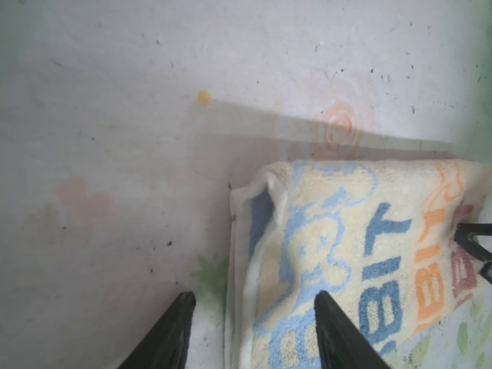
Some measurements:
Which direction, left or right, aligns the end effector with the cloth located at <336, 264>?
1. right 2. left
1
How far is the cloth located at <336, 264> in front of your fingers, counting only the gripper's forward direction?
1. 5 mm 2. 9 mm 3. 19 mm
3
